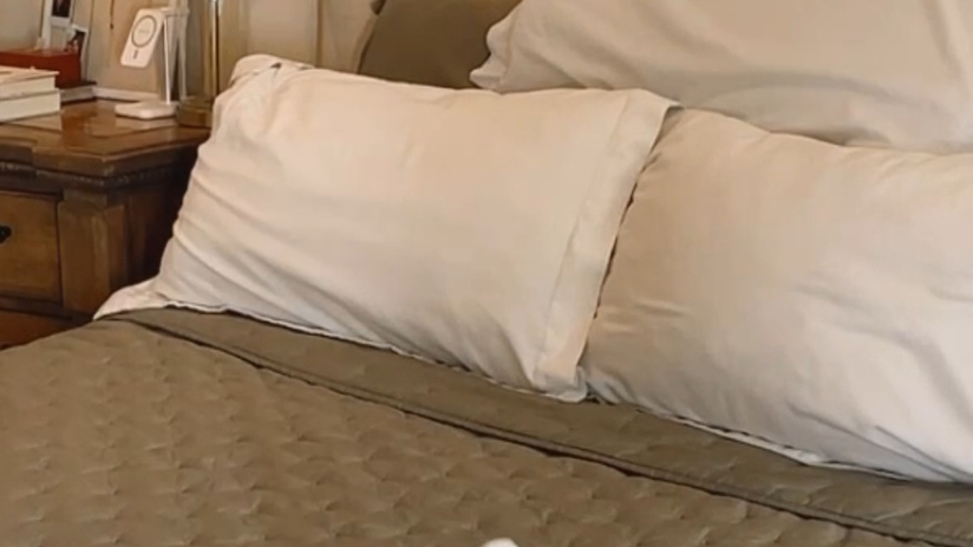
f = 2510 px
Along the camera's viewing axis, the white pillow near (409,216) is 10 ft out.
